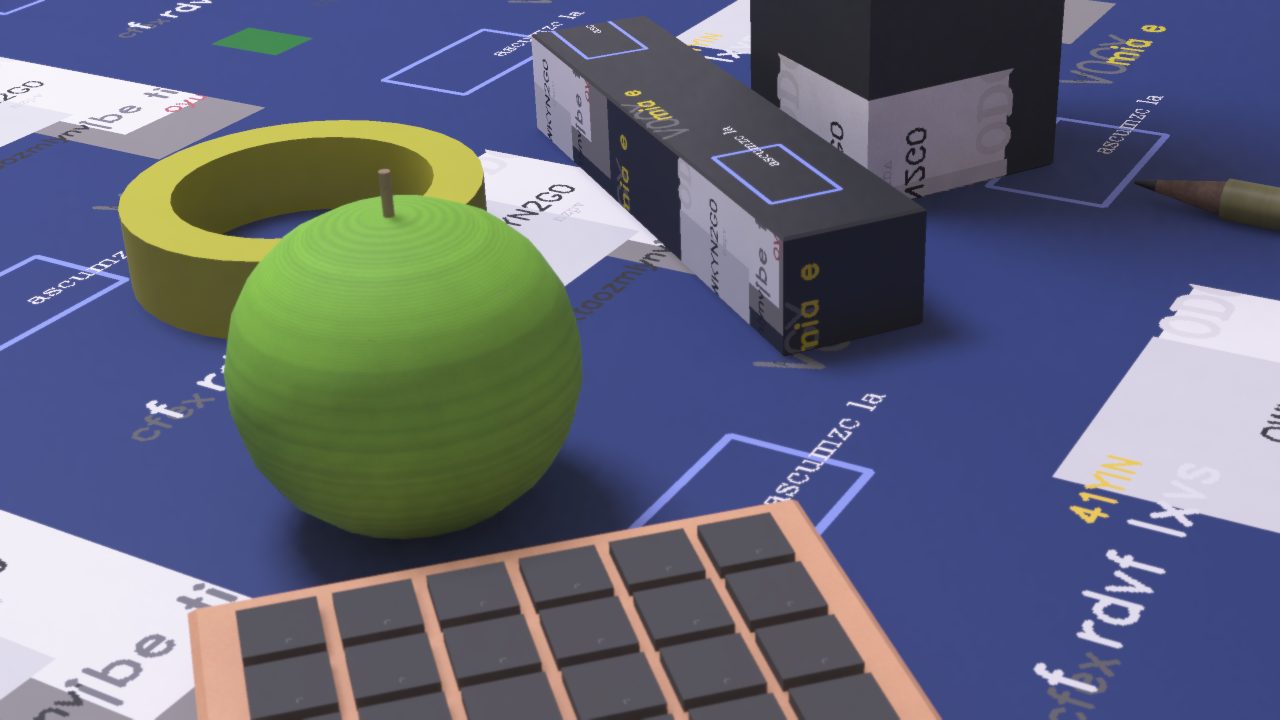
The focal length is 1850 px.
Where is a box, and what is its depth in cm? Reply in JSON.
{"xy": [733, 185], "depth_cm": 50.0}
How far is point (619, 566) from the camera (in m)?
0.374
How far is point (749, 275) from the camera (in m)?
0.493
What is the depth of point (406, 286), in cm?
37.7
